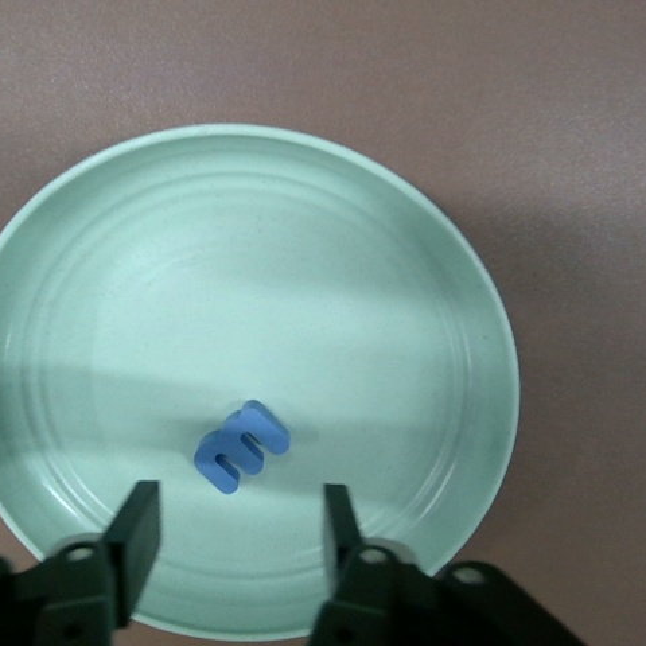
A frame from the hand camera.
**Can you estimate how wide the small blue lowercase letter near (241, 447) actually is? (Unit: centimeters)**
2.5

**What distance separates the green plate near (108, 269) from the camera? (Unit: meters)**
0.192

